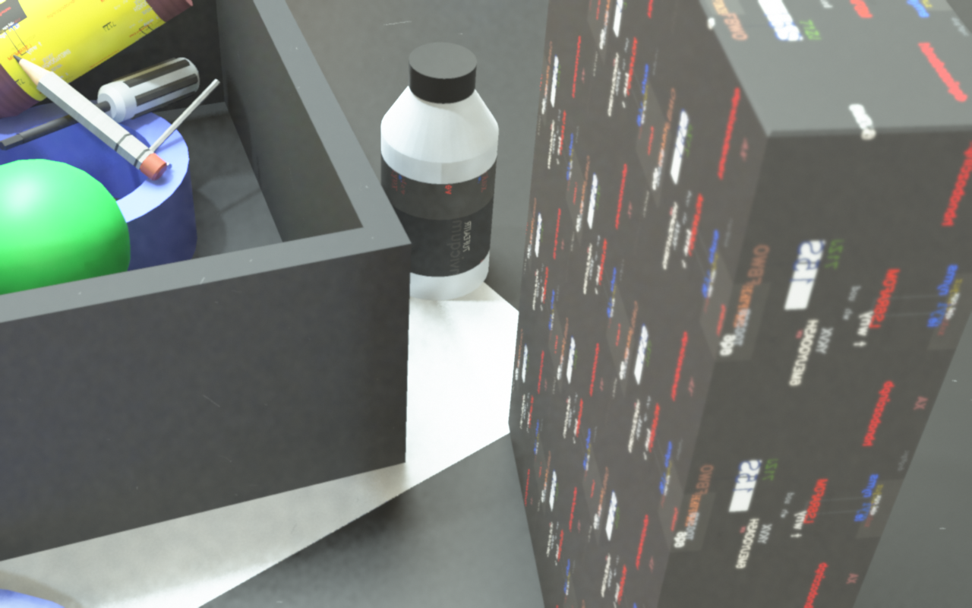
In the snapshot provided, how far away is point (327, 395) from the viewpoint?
1.723 feet

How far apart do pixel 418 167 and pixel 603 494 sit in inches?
9.26

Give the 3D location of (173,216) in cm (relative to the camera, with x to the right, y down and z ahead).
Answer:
(-14.5, -4.0, 62.3)

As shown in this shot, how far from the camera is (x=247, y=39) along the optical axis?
2.131 feet

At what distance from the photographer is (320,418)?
0.532m

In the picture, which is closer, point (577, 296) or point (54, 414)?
point (577, 296)

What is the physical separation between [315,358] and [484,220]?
14.9 cm

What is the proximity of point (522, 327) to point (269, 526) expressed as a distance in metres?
0.129

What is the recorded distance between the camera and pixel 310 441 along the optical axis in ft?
1.768

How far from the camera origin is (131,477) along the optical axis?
516 mm

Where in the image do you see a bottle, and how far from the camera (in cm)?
[442, 171], 59.6 cm

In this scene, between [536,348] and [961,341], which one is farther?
[961,341]

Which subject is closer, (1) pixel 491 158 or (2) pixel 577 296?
(2) pixel 577 296

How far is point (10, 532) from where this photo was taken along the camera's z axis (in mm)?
511

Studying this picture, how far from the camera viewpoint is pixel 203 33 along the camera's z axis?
72.6 centimetres

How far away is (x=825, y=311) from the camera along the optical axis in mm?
283

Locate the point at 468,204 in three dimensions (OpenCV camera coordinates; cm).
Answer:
(-0.8, -4.5, 61.4)

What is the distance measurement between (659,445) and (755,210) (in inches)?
3.67

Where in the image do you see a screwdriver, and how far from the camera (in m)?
(128, 97), 0.642 m
